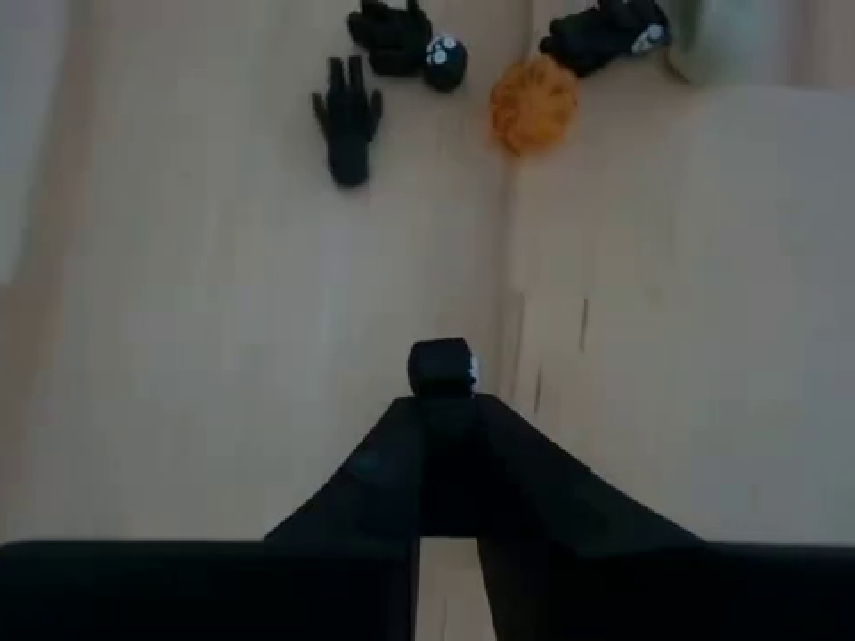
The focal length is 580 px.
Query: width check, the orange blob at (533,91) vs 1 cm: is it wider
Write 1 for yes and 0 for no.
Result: 1
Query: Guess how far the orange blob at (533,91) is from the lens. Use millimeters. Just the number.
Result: 150
